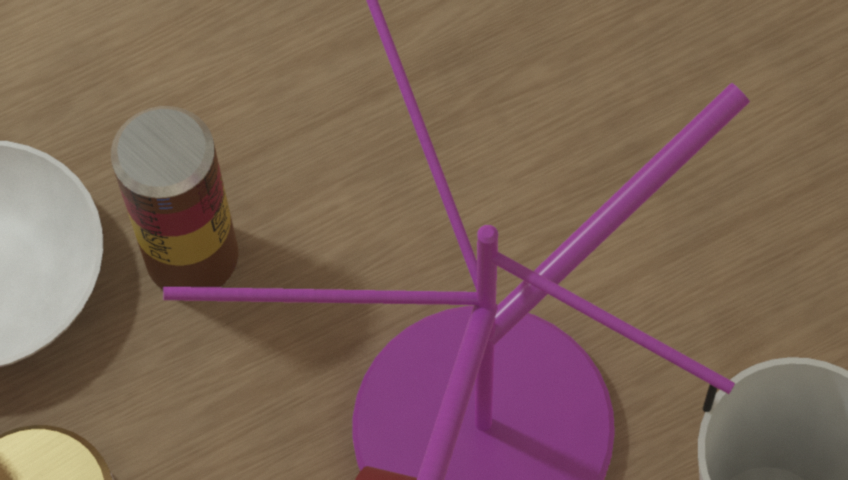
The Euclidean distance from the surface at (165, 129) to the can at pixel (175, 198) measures 1.5 inches.
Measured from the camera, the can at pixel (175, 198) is 41.3 inches away.
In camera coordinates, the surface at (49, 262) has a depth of 46.0 inches.
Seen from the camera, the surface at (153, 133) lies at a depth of 41.6 inches.
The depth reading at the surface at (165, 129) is 41.6 inches.
